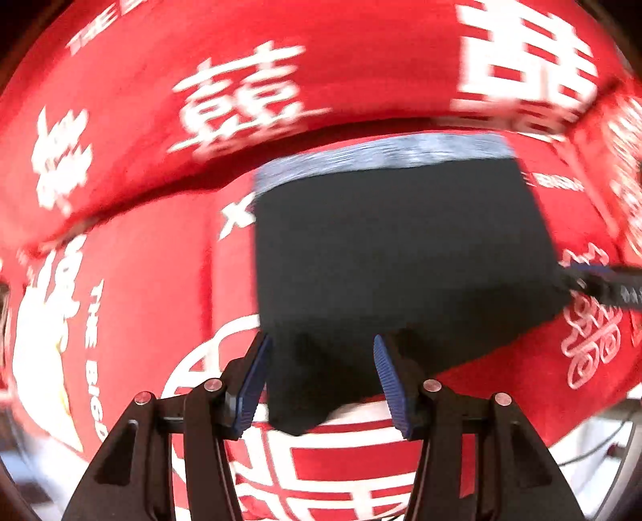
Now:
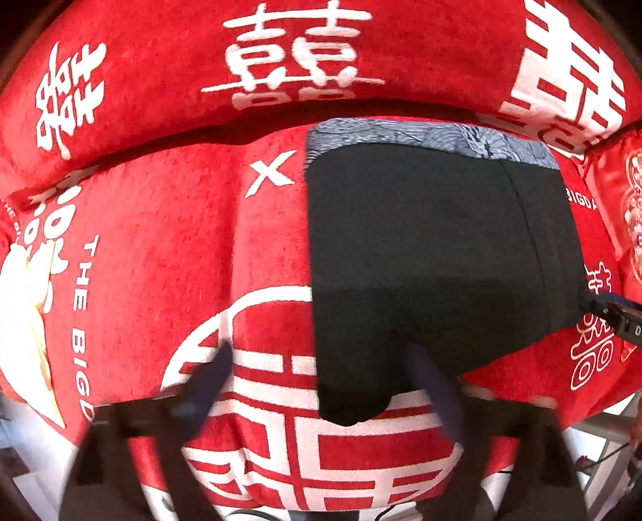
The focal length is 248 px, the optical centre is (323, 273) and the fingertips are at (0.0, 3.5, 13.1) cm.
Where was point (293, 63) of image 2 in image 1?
[241, 111]
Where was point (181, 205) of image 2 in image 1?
[167, 251]
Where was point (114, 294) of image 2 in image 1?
[118, 331]
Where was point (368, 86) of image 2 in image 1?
[314, 118]
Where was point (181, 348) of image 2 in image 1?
[174, 373]
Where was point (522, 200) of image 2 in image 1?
[471, 197]
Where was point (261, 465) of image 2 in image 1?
[248, 476]
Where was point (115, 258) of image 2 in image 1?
[117, 299]
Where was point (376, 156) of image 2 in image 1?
[305, 190]
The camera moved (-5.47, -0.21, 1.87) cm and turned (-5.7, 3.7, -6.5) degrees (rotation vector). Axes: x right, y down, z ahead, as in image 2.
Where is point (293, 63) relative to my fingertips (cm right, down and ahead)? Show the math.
Same point in image 1: (241, 111)
Lens distortion: too large to triangulate
Estimated depth ≈ 18.8 cm
Right of the camera ≈ -3.1 cm
Down from the camera ≈ -21.9 cm
Offset = (right, down, depth) - fingertips = (-3.1, -21.9, 18.8) - (0.0, 3.5, 13.1) = (-3.1, -25.4, 5.7) cm
Is that point where the fingertips would close? no
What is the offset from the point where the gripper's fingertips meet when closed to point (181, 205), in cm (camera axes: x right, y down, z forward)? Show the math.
Same point in image 1: (167, 251)
Lens distortion: too large to triangulate
Estimated depth ≈ 24.6 cm
Right of the camera ≈ -16.4 cm
Down from the camera ≈ -7.8 cm
Offset = (right, down, depth) - fingertips = (-16.4, -7.8, 24.6) - (0.0, 3.5, 13.1) = (-16.4, -11.3, 11.5) cm
Is that point where the fingertips would close? no
